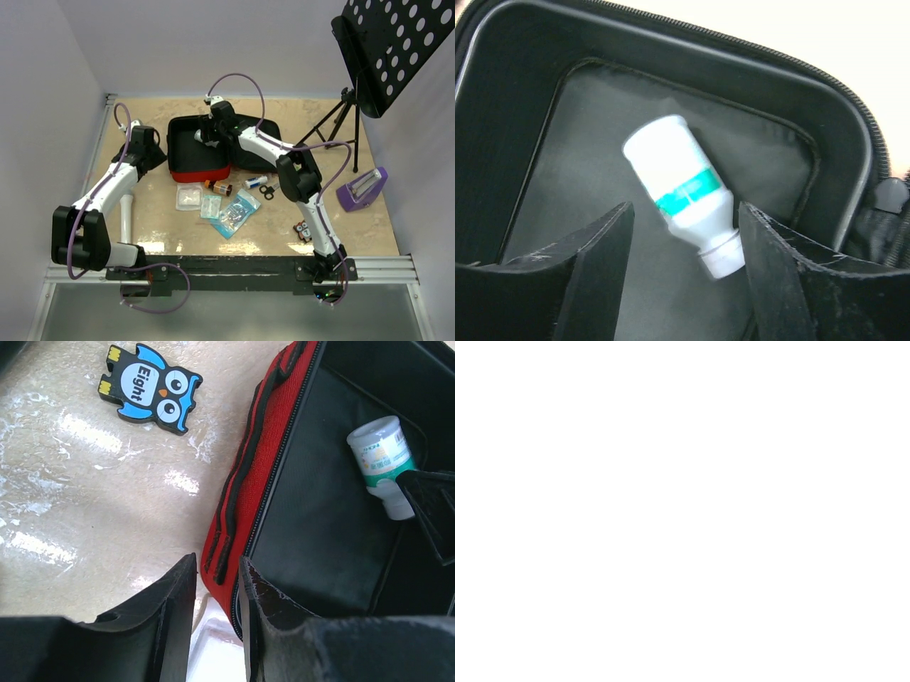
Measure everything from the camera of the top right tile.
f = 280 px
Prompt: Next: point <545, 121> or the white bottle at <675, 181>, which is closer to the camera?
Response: Looks like the white bottle at <675, 181>.

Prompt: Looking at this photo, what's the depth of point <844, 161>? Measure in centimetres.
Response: Somewhere near 13.8 cm.

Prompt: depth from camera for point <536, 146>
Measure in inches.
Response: Approximately 9.0 in.

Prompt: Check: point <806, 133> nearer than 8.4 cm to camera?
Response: no

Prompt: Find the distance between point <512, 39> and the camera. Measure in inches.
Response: Looks like 6.8 in.

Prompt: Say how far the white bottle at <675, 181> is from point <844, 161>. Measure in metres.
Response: The distance is about 0.090 m.

